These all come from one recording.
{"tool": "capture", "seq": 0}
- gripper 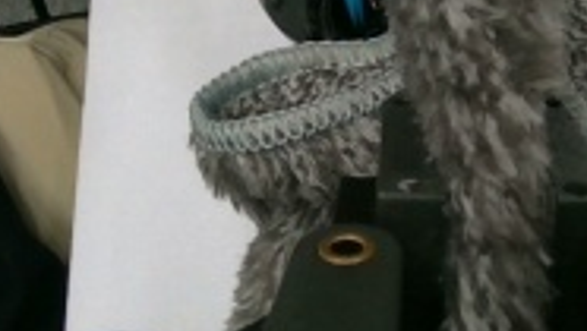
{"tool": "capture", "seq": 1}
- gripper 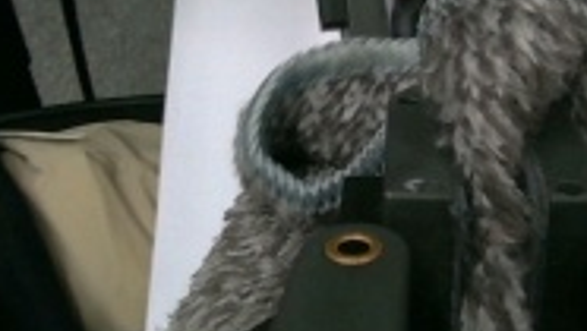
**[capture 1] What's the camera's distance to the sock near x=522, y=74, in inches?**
3.2 inches

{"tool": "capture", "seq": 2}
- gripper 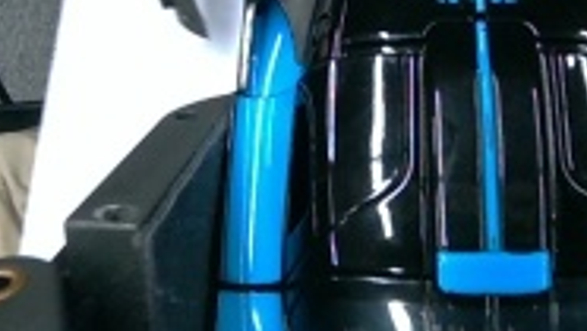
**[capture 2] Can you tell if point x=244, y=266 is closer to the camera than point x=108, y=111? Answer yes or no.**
Yes

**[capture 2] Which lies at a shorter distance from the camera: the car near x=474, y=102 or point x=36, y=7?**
The car near x=474, y=102

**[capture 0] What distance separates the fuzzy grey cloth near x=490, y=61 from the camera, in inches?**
3.2 inches

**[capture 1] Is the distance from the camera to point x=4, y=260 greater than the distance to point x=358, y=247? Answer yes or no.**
Yes

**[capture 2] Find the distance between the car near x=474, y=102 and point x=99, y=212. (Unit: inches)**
1.7 inches

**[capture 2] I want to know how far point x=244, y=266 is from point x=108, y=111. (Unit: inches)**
11.0 inches

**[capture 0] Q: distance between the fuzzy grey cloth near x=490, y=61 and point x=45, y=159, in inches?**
10.7 inches

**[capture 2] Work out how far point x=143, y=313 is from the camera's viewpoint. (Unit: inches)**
2.8 inches

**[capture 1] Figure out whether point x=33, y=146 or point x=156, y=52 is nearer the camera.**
Point x=33, y=146

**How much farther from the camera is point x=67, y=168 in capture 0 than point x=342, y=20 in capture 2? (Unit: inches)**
9.2 inches

